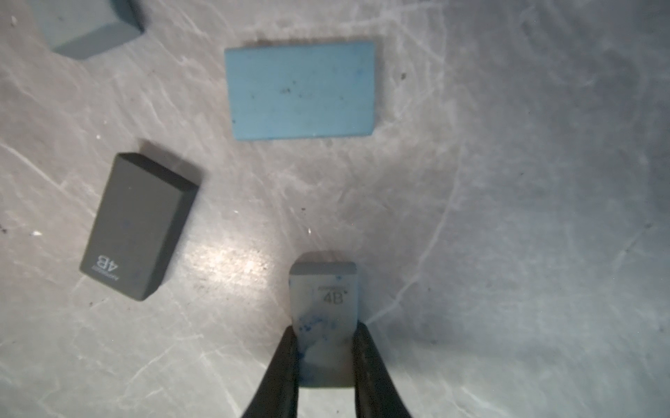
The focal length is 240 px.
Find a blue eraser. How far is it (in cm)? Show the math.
Position in the image: (301, 90)
Opposite edges: (228, 94), (374, 87)
Apparent span = √((374 − 228)² + (94 − 87)²) = 146 px
Actual span ≈ 4.4 cm
Depth = focal length × actual span ÷ apparent span = 240 × 4.4 ÷ 146 = 7.2 cm
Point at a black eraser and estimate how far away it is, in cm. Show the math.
Position in the image: (147, 198)
Opposite edges: (112, 287), (160, 164)
Apparent span = √((160 − 112)² + (287 − 164)²) = 132 px
Actual span ≈ 4.5 cm
Depth = focal length × actual span ÷ apparent span = 240 × 4.5 ÷ 132 = 8.2 cm
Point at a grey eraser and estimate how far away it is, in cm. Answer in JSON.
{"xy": [84, 26], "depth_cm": 6.8}
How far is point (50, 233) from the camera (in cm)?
9.2
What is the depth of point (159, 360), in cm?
10.2
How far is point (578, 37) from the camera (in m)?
0.07
